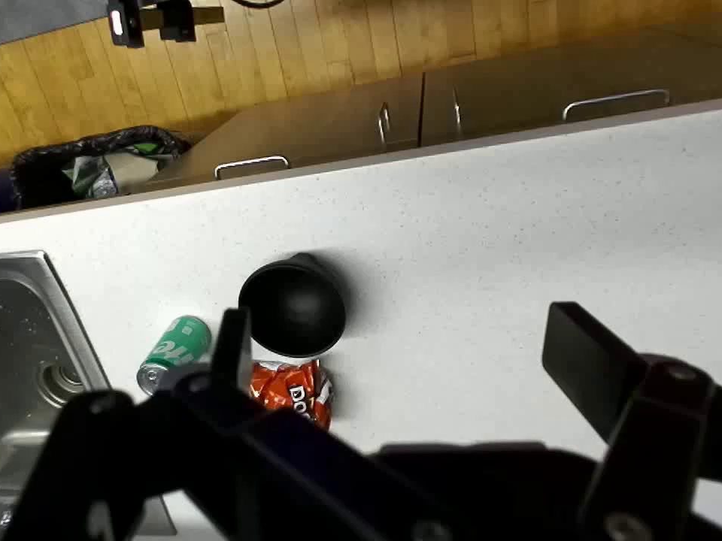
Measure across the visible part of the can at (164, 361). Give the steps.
Physical span ≈ 11.2 cm
Edge pixels: (140, 386), (203, 322)
Span in pixels = √((203 - 140)² + (386 - 322)²) = 90 px
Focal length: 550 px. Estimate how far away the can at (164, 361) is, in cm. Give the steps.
Distance from the camera = focal length · physical span / span in pixels = 550 · 11.2 / 90 = 68.4 cm
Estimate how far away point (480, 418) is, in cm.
69.6
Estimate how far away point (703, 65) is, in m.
0.722
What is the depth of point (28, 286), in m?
0.752
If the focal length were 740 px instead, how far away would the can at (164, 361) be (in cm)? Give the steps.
Distance from the camera = focal length · physical span / span in pixels = 740 · 11.2 / 90 = 92.1 cm
